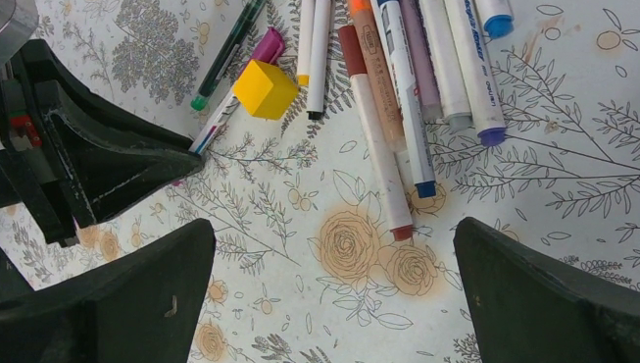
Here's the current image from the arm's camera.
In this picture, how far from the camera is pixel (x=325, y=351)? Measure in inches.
10.1 in.
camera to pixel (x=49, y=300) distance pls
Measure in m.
0.079 m.
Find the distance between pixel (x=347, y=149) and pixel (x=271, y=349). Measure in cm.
14.1 cm.
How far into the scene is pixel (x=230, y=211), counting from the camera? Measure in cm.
30.3 cm.
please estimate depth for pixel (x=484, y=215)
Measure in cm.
20.3 cm.
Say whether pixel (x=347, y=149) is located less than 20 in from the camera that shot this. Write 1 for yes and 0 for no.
1
